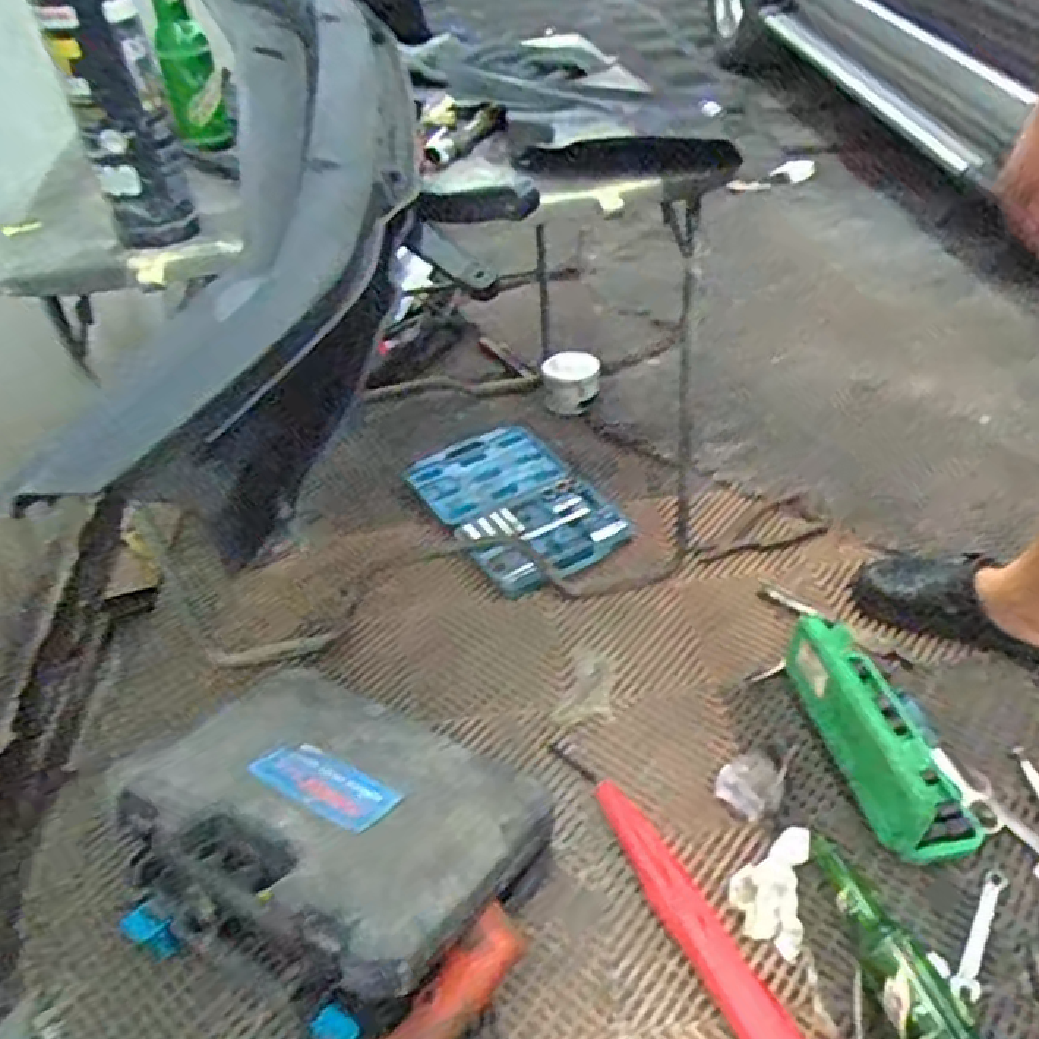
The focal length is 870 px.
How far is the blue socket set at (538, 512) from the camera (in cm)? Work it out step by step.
Edge pixels: (465, 439), (581, 573)
Actual size across the view ≈ 29.6 cm
Size in the image = √((581 − 465)² + (573 − 439)²) = 177 px
Depth = focal length × actual size ÷ size in the image = 870 × 29.6 ÷ 177 = 145.5 cm
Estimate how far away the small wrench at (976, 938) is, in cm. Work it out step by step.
Edge pixels: (994, 870), (962, 1000)
Actual size across the view ≈ 13.9 cm
Size in the image = √((994 − 962)² + (1000 − 870)²) = 134 px
Depth = focal length × actual size ÷ size in the image = 870 × 13.9 ÷ 134 = 90.2 cm
